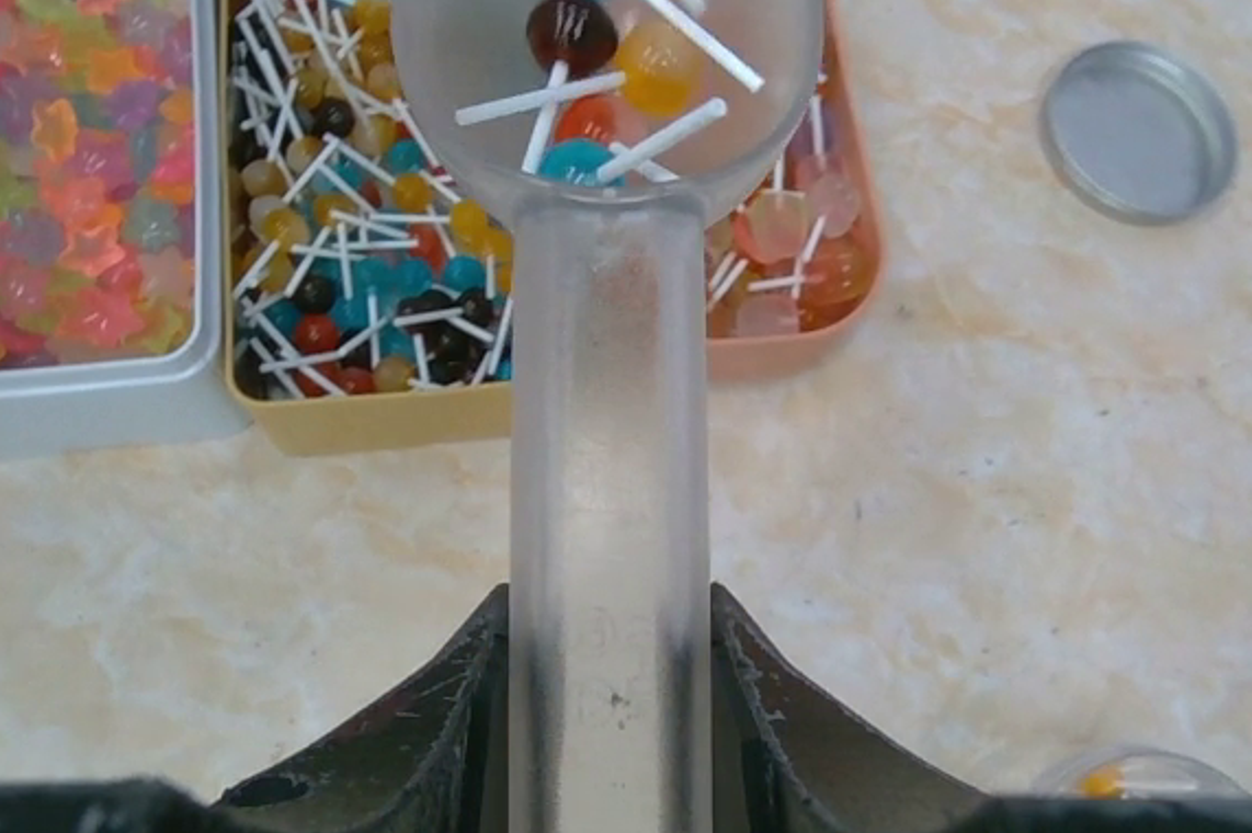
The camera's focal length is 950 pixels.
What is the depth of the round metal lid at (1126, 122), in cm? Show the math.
True span ≈ 8.7 cm
Opposite edges: (1066, 62), (1209, 205)
Span in pixels = sqrt((1209 - 1066)^2 + (205 - 62)^2) = 202 px
Distance = focal length * true span / span in pixels = 950 * 8.7 / 202 = 40.9 cm
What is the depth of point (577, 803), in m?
0.108
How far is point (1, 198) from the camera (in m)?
0.319
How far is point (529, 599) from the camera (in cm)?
11.5
